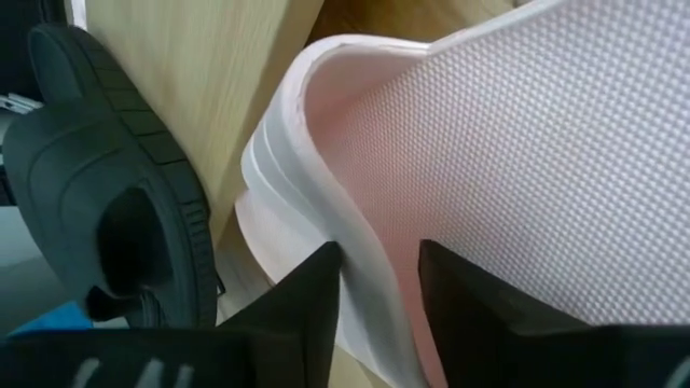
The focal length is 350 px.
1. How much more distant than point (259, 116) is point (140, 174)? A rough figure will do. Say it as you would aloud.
Three centimetres
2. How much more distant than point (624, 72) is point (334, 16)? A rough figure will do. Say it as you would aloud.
Seven centimetres
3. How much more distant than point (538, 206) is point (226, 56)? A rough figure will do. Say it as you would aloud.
Four centimetres
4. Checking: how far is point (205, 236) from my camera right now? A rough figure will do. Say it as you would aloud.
Sixteen centimetres
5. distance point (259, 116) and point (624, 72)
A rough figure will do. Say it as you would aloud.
Eleven centimetres
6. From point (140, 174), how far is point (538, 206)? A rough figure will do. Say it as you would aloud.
Seventeen centimetres
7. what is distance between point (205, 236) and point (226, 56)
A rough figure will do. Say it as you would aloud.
Eight centimetres
